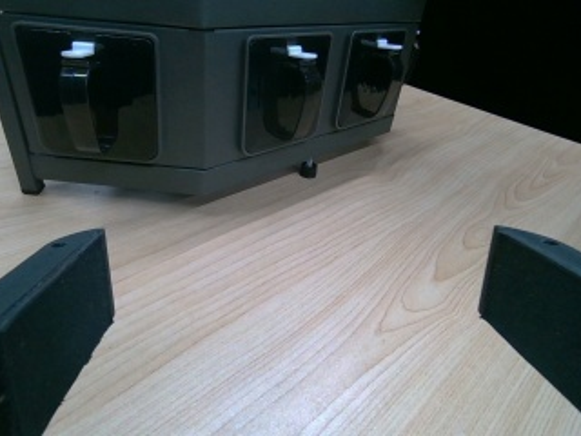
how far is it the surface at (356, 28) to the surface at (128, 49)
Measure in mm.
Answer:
200 mm or so.
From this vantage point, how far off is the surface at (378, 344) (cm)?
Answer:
Close to 24 cm.
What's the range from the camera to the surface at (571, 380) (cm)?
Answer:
Depth: 8 cm.
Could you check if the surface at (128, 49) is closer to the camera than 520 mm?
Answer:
Yes
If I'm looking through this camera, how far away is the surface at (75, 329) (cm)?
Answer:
Estimated at 8 cm.
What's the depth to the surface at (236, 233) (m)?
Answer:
That's 0.31 m.
